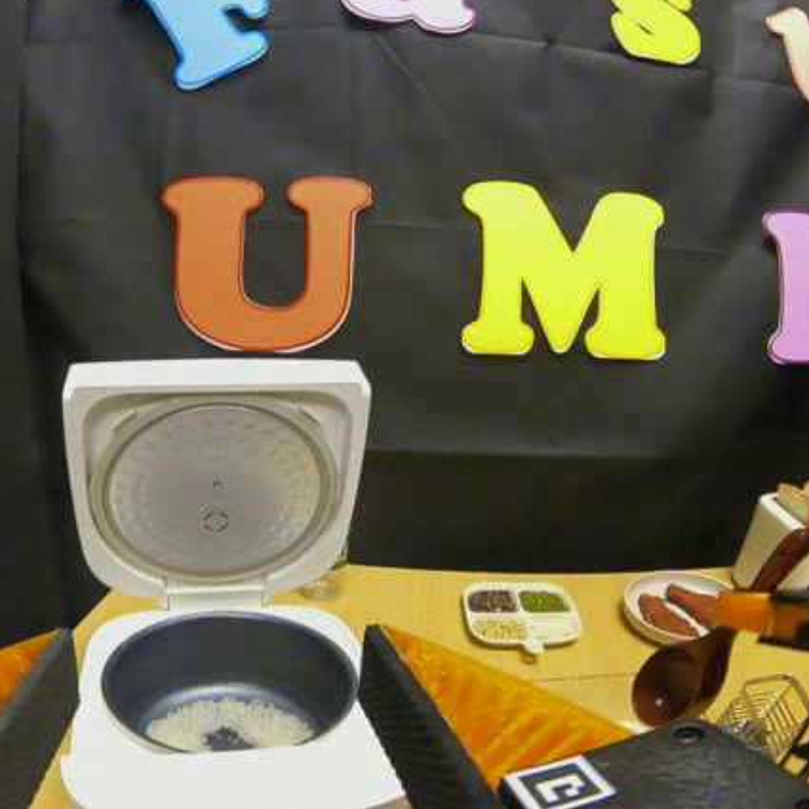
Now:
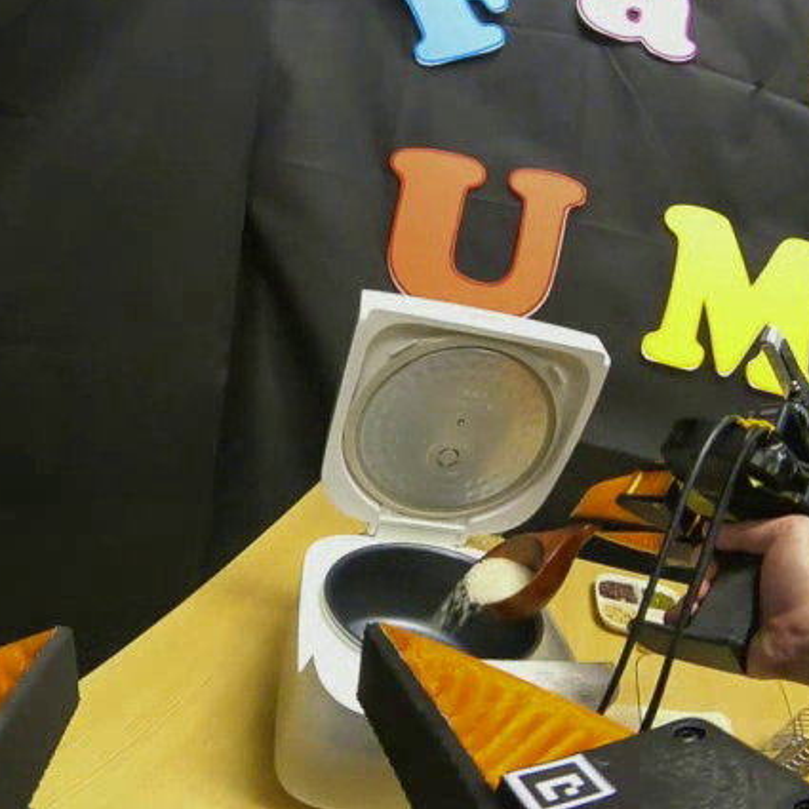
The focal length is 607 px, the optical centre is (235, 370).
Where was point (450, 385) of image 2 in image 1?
[190, 448]
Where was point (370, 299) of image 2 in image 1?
[76, 376]
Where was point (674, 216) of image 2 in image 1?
[474, 196]
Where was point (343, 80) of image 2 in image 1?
[106, 121]
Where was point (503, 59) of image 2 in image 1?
[268, 67]
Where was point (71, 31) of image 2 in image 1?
out of view
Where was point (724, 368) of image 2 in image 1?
[559, 344]
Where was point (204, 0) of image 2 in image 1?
out of view
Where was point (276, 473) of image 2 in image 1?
hidden
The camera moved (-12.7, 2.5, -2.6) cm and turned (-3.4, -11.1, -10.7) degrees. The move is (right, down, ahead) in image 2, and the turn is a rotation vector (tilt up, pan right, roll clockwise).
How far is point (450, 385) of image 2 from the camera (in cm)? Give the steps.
In image 1: (190, 448)
Lens distortion: too large to triangulate
Depth ≈ 46.1 cm
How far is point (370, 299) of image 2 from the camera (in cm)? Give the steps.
In image 1: (76, 376)
Lens distortion: too large to triangulate
Depth ≈ 44.5 cm
